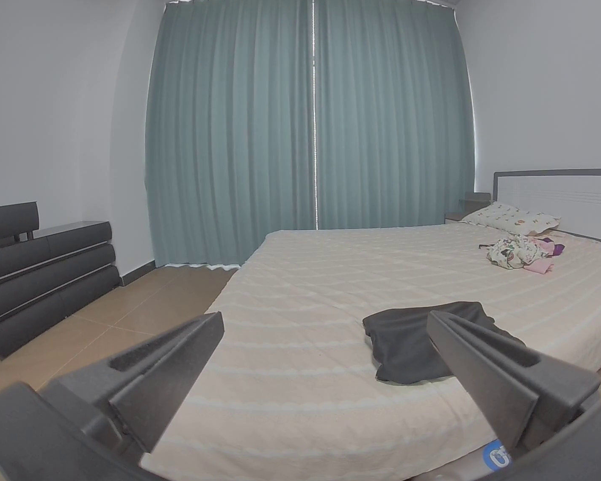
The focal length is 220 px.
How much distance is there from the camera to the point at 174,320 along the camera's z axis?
1228 millimetres

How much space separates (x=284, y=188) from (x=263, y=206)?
0.799ft

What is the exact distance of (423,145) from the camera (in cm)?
175.6

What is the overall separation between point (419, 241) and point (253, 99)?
1757 millimetres

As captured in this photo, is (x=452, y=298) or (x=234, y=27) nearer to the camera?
(x=452, y=298)

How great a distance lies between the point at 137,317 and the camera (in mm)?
1205

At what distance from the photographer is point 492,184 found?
1.574 meters

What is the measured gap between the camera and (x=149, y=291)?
1.558 m

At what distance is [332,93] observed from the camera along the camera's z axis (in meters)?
1.661

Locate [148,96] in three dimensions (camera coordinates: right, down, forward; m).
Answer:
(-1.547, -1.343, 1.654)

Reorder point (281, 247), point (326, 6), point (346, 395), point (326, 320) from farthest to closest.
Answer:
1. point (326, 6)
2. point (281, 247)
3. point (326, 320)
4. point (346, 395)

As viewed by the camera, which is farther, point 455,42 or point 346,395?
point 455,42

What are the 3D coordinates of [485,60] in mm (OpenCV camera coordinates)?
(1759, -1675, 1217)

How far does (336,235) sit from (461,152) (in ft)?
5.408

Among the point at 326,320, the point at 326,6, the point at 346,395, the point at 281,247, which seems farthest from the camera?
the point at 326,6

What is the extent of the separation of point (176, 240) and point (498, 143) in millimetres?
3180

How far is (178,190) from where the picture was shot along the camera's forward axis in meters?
1.895

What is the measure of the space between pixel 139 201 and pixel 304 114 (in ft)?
5.622

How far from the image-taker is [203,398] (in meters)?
0.307

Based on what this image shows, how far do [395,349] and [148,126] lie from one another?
2.494 metres

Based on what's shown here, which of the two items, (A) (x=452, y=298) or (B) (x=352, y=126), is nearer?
(A) (x=452, y=298)

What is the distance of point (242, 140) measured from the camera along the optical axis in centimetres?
178.4

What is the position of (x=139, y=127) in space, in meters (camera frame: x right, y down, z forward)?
(-1.535, -0.993, 1.644)
